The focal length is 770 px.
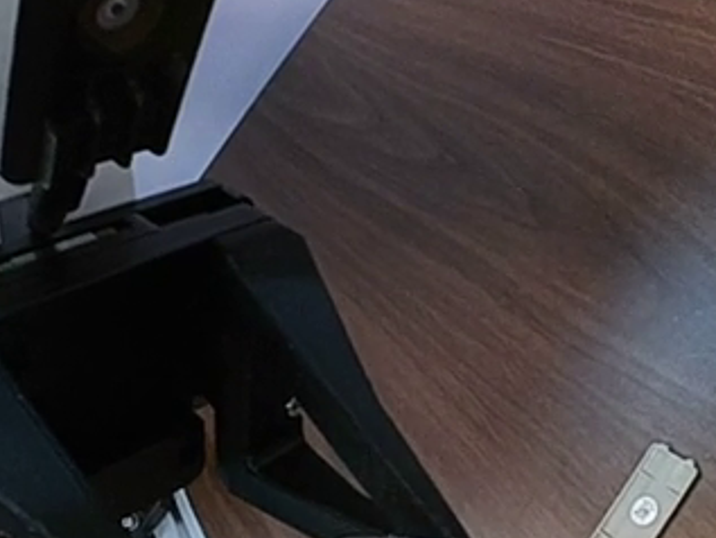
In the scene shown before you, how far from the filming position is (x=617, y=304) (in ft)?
1.083

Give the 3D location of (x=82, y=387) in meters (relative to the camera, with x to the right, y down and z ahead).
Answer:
(-0.055, 0.024, 0.145)

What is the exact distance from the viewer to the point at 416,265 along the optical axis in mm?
430

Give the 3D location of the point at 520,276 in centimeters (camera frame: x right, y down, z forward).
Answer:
(8.1, 0.4, 37.6)

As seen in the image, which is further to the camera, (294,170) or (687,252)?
(294,170)

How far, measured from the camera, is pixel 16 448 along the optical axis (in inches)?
4.29

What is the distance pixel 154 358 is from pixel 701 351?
0.747 feet

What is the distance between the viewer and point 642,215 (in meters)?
0.339

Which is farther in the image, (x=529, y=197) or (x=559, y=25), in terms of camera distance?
(x=559, y=25)

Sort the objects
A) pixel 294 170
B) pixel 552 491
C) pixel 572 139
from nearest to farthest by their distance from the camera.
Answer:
pixel 552 491, pixel 572 139, pixel 294 170

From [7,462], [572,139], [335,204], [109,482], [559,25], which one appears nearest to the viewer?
[7,462]

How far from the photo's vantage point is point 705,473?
0.882 feet

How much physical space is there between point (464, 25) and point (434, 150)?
101 mm

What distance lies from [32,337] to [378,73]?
44.5 cm

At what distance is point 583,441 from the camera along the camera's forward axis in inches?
12.31

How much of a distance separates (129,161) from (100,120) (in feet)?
0.047

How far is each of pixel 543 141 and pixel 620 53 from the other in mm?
65

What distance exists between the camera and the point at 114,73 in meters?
0.113

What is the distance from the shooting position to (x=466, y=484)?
345 mm

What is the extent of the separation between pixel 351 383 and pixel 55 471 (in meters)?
0.055

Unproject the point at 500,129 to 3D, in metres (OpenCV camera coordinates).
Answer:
(0.082, -0.079, 0.430)

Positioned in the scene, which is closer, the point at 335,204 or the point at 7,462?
the point at 7,462

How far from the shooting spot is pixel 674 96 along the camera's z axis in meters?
0.353
